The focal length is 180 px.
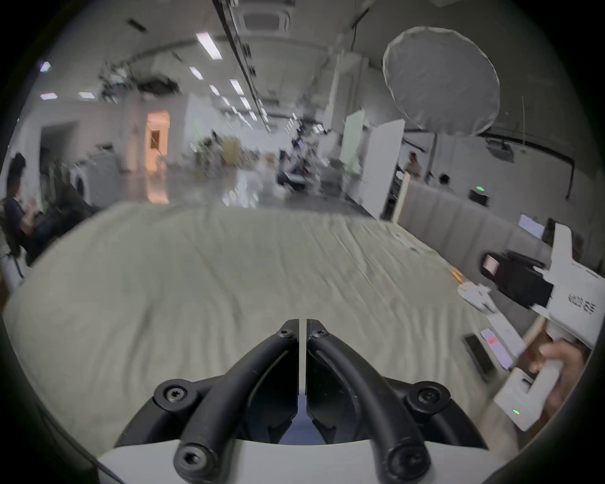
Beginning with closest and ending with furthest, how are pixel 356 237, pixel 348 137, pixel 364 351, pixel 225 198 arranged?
pixel 364 351 < pixel 356 237 < pixel 225 198 < pixel 348 137

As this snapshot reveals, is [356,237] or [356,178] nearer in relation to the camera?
[356,237]

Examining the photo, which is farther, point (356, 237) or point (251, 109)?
point (251, 109)

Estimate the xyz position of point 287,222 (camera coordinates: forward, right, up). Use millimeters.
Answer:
(857, -75, 98)

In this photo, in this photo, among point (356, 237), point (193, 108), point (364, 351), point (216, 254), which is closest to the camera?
point (364, 351)

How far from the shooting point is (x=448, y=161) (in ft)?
16.986

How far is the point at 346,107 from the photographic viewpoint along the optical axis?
4.768 metres

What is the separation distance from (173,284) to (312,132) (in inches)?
287.33

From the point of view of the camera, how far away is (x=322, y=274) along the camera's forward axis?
0.532 m

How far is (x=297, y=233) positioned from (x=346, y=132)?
442.7cm

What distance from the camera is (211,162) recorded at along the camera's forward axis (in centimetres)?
506.1

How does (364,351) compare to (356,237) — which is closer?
(364,351)

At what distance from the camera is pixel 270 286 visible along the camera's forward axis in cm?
44.2

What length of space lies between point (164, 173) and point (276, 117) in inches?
187.00

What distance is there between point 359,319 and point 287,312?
0.555 ft

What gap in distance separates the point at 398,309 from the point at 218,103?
8.429 metres

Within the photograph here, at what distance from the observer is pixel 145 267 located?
0.386 meters

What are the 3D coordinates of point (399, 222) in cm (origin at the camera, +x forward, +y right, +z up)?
(117.0, 69.5, 14.6)

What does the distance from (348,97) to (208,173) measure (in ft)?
17.289

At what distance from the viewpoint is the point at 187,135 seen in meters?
4.944

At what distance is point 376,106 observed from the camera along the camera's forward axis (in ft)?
17.025

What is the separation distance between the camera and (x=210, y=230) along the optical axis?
65.8 centimetres

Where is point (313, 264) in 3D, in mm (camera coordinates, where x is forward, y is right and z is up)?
(571, 35, -70)
